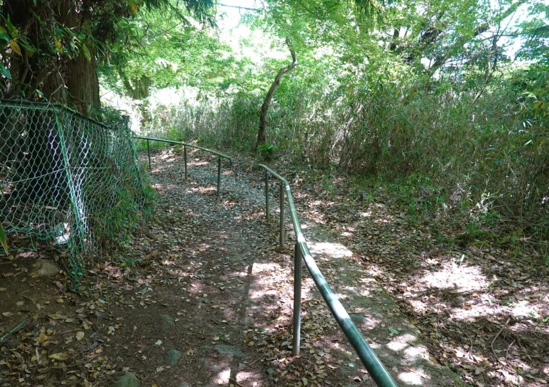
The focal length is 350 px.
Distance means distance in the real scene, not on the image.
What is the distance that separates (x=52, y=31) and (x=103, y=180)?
1744 mm

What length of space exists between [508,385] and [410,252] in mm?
2221

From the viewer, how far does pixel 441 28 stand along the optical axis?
1145 cm

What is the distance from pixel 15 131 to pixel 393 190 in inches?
246

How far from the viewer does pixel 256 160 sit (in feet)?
35.3

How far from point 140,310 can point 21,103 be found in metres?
2.20

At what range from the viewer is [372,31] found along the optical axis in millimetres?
10273

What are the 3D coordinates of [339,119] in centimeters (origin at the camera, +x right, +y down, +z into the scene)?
(165, -189, 896)

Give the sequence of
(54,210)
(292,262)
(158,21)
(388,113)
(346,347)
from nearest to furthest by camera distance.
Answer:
(346,347) < (54,210) < (292,262) < (388,113) < (158,21)

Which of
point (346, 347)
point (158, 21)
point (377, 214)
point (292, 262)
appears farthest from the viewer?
point (158, 21)

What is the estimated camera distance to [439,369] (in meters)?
2.78

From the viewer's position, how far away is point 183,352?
2893 millimetres

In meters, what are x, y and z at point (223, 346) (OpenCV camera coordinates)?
(-0.43, 1.29, 2.98)

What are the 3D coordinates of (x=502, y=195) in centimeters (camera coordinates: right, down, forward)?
(350, 2, 540)

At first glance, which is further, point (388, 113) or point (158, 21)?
point (158, 21)

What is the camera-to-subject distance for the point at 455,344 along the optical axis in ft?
11.2

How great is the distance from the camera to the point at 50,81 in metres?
4.33

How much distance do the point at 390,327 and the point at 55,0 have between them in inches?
193

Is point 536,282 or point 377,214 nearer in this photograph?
point 536,282

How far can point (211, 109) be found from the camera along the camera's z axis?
44.1 ft

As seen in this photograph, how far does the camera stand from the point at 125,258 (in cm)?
413

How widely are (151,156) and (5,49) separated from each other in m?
9.49
